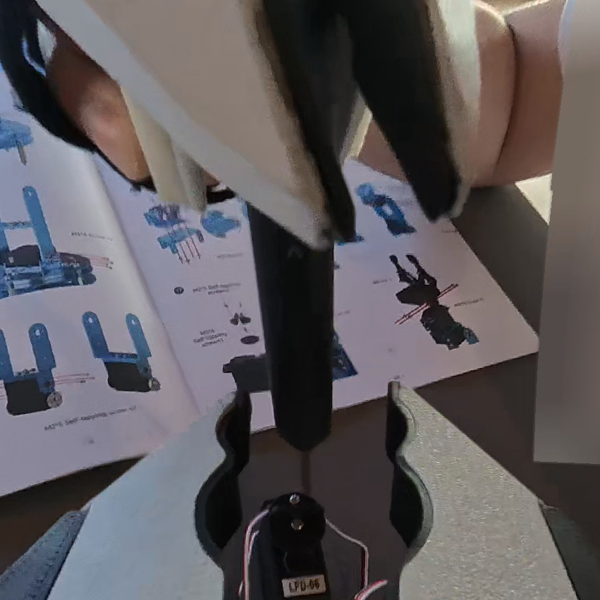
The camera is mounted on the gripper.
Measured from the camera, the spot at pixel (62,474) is 23 centimetres away.
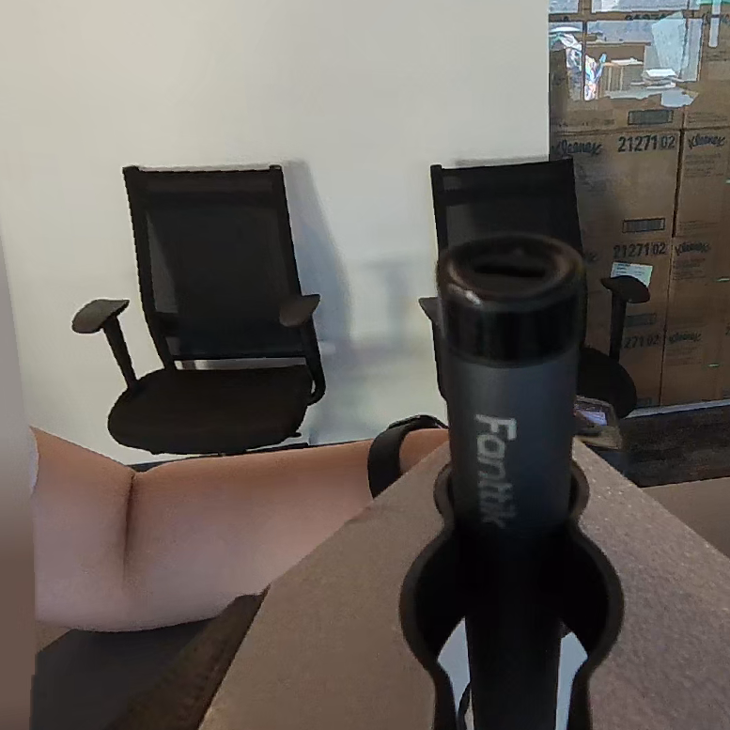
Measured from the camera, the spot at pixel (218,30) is 233 centimetres away.
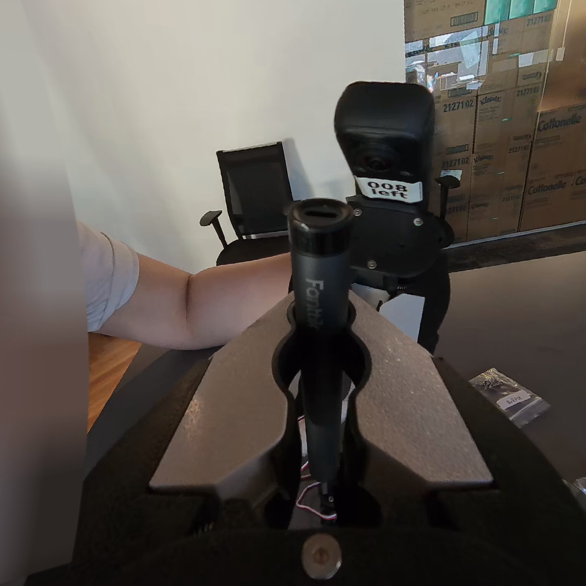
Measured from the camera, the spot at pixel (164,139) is 233 centimetres away.
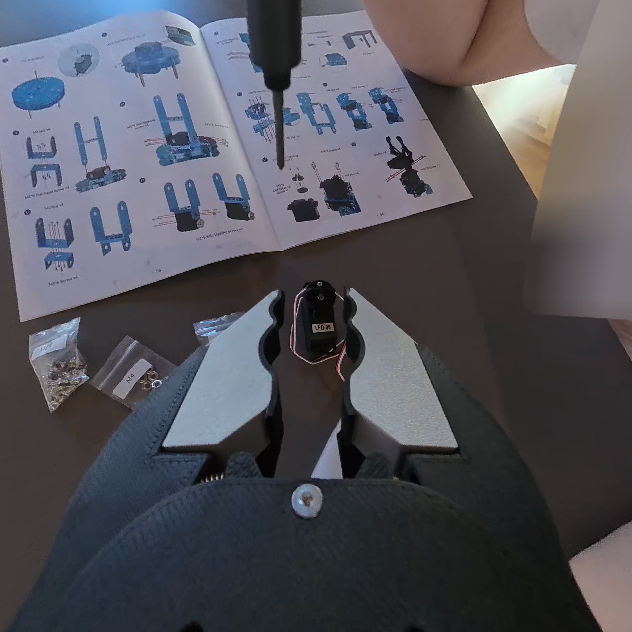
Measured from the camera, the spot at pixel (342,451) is 20 centimetres away.
